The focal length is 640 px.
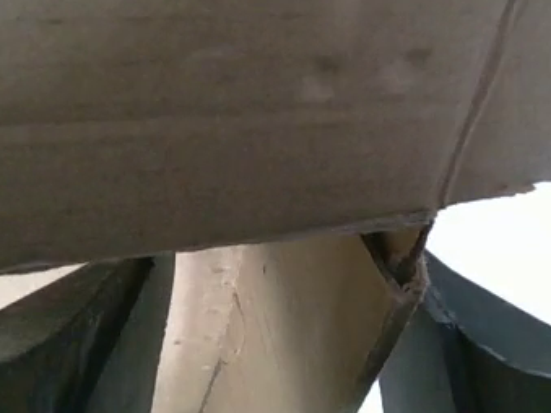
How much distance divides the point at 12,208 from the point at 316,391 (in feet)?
0.25

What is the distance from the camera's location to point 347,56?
67 millimetres

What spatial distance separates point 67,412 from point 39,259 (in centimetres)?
1.8

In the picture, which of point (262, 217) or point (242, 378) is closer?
point (262, 217)

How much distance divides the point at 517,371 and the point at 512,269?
147mm

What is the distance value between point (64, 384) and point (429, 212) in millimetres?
50

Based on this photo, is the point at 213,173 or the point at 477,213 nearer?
the point at 213,173

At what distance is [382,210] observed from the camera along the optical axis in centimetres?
8.4

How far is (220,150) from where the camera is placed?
0.07 metres

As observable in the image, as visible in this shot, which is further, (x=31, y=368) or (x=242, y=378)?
(x=242, y=378)

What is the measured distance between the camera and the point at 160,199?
7.4 cm

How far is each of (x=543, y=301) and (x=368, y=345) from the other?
0.475 ft

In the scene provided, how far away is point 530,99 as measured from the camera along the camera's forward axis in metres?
0.08

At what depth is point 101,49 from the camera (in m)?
0.06

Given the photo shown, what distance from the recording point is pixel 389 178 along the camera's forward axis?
8.0 cm

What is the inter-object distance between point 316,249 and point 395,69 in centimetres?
5.7

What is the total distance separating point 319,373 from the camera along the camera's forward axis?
0.406 feet

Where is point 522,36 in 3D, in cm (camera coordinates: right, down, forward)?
(2.8, -1.9, 7.0)

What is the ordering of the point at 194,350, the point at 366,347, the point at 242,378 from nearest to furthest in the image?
the point at 366,347 → the point at 242,378 → the point at 194,350

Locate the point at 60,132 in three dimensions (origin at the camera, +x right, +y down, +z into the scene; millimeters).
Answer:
(-22, -8, 65)

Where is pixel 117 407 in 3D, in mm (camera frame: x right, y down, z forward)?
(-24, 31, 101)

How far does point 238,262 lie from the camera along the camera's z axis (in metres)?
0.17

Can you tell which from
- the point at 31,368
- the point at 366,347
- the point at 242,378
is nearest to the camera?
the point at 31,368
